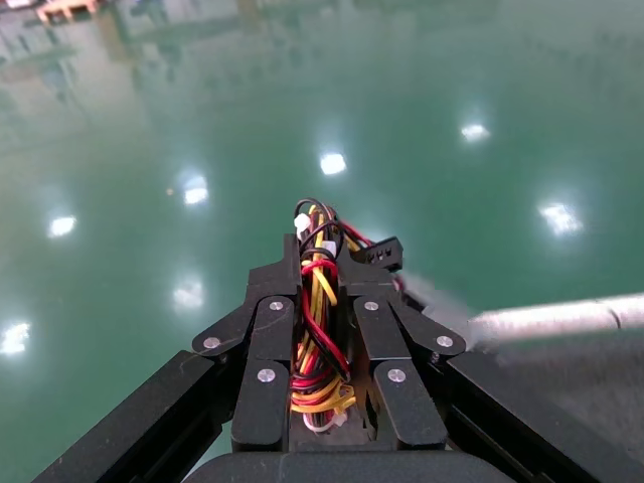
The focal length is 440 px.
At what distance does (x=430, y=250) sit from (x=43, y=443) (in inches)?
18.83

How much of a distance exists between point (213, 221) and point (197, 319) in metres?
0.184

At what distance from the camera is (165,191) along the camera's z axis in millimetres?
722

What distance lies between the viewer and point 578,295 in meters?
0.492

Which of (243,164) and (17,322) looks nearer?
(17,322)

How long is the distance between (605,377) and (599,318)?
6.3 centimetres

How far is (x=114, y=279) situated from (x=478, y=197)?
515mm

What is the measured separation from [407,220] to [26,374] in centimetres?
50.7

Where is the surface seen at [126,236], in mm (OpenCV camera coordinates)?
(-297, -7, 642)

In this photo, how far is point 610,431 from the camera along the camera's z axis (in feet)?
1.272

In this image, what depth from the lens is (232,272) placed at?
0.565 metres

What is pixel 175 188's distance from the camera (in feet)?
2.382

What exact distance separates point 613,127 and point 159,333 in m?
0.745

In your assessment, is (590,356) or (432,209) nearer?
(590,356)

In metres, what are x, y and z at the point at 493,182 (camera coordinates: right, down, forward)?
(0.245, -0.084, 0.654)

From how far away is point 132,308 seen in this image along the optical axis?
20.96 inches

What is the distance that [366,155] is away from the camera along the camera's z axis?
74.0 cm

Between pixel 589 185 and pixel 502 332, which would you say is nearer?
pixel 502 332

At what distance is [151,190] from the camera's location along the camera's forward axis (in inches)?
28.73

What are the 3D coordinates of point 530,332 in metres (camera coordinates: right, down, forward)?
(0.187, 0.082, 0.410)

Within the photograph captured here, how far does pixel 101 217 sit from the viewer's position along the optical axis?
68.5 cm
